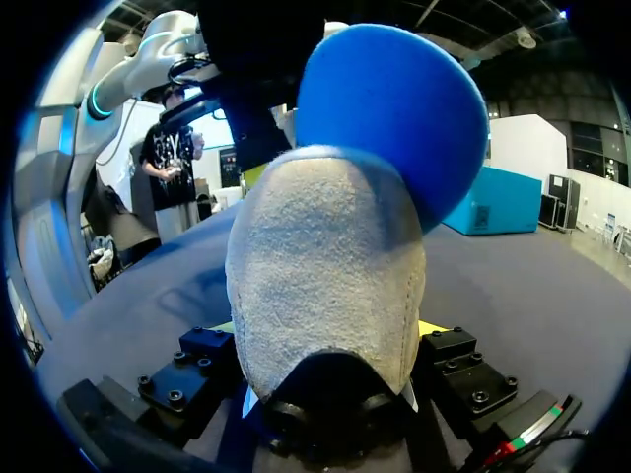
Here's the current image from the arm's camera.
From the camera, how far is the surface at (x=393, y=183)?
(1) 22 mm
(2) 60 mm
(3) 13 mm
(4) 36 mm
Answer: 2
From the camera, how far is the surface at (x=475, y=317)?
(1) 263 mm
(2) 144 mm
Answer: 2
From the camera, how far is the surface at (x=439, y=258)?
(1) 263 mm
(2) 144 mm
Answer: 1
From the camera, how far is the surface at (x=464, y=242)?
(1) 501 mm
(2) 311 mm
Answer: 2
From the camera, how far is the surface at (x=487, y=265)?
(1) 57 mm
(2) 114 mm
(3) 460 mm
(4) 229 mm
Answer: 4
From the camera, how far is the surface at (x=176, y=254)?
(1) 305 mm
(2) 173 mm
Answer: 1
